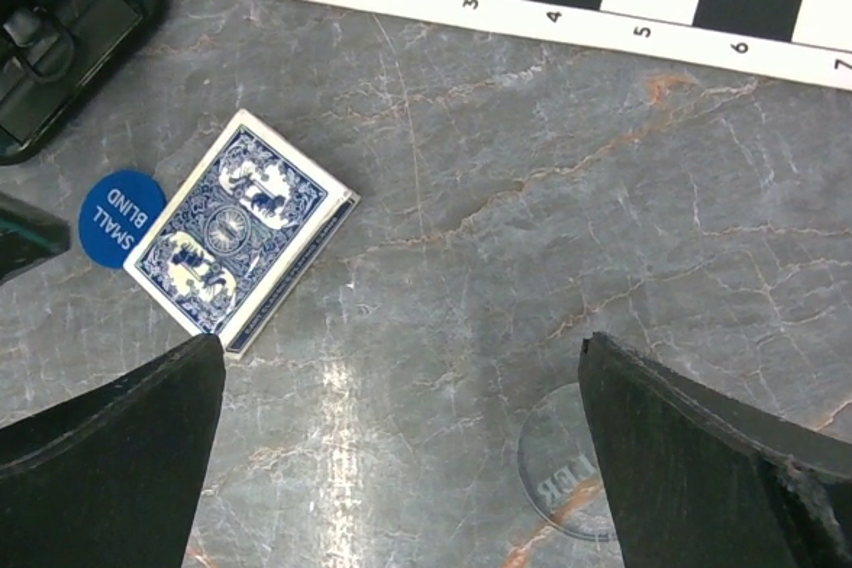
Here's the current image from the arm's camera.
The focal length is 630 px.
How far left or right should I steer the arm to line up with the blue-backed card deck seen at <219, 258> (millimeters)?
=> Should be 78 mm to the left.
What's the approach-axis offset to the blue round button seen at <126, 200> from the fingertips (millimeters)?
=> About 137 mm along the axis.
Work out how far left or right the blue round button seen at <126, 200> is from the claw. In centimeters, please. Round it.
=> Estimate: 13 cm to the left.
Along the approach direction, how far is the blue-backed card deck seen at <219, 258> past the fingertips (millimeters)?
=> Something like 93 mm.
